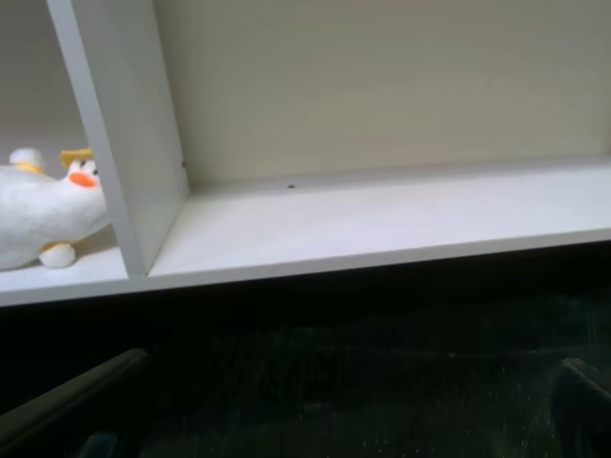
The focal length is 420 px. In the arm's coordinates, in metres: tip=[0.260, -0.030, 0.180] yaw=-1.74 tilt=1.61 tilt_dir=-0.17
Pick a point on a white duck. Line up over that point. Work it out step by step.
White duck: at (18, 216)
Going straight down, the gripper lands: below the image
Gap right in the image ≈ -0.236 m
Gap up in the image ≈ 0.180 m
Image right, in the arm's axes = (cos(yaw), sin(yaw)) = (cos(-1.74), sin(-1.74)) = (-0.168, -0.986)
Image up, in the arm's axes = (-sin(yaw), cos(yaw)) = (0.986, -0.168)
Move = gap right · image right + gap up · image up = -0.236 · (-0.168, -0.986) + 0.180 · (0.986, -0.168) = (0.217, 0.202) m
New position = tip + move = (0.260, -0.030) + (0.217, 0.202) = (0.477, 0.172) m
Length of the move = √(0.217² + 0.202²) = 0.296 m
Already lined up (within 0.02 m)? 0.296 ≥ 0.02, so no
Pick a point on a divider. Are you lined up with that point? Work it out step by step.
Divider: at (120, 127)
Going straight down, the gripper lands: below the image
Gap right in the image ≈ -0.157 m
Gap up in the image ≈ 0.198 m
Image right, in the arm's axes = (cos(yaw), sin(yaw)) = (cos(-1.74), sin(-1.74)) = (-0.168, -0.986)
Image up, in the arm's axes = (-sin(yaw), cos(yaw)) = (0.986, -0.168)
Move = gap right · image right + gap up · image up = -0.157 · (-0.168, -0.986) + 0.198 · (0.986, -0.168) = (0.222, 0.122) m
New position = tip + move = (0.260, -0.030) + (0.222, 0.122) = (0.482, 0.092) m
Length of the move = √(0.222² + 0.122²) = 0.253 m
Lined up (within 0.02 m)? 0.253 ≥ 0.02, so no
